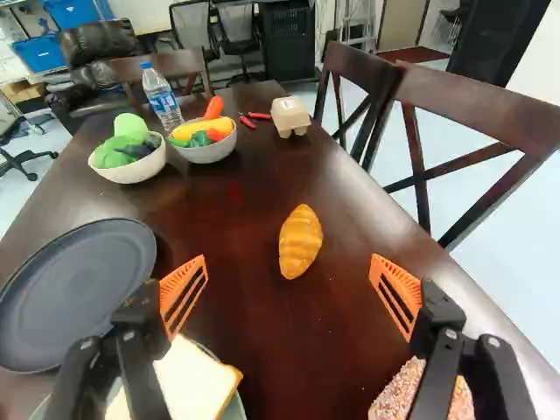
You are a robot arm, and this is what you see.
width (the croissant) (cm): 7
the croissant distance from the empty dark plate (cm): 36
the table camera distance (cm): 25
